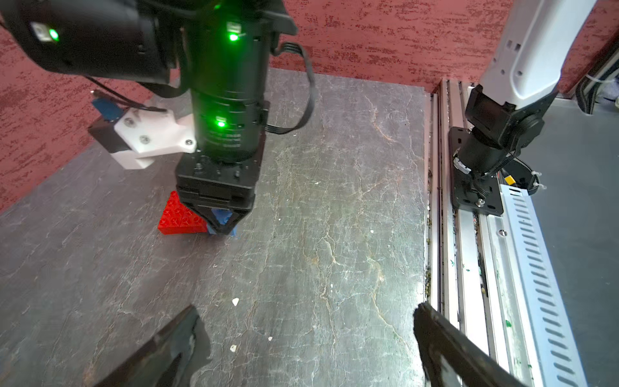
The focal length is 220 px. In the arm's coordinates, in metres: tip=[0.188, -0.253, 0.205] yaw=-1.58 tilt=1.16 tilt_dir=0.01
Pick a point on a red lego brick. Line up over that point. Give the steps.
Red lego brick: pixel (179, 221)
Spot straight below the gripper: (315, 357)
Gap right in the picture ≈ -0.194 m
Gap up in the picture ≈ 0.150 m
Picture right, in the arm's axes = (cos(yaw), sin(yaw)) = (cos(-1.58), sin(-1.58)) = (-0.009, -1.000)
Picture up, in the arm's axes = (-sin(yaw), cos(yaw)) = (1.000, -0.009)
Move = gap right × picture right + gap up × picture up = -0.194 × (-0.009, -1.000) + 0.150 × (1.000, -0.009) = (0.152, 0.193) m
Goal = tip + move = (0.188, -0.253) + (0.152, 0.193) = (0.340, -0.060) m
Distance to move = √(0.152² + 0.193²) = 0.246 m
Lined up to begin with (within 0.02 m)? 0.246 ≥ 0.02, so no
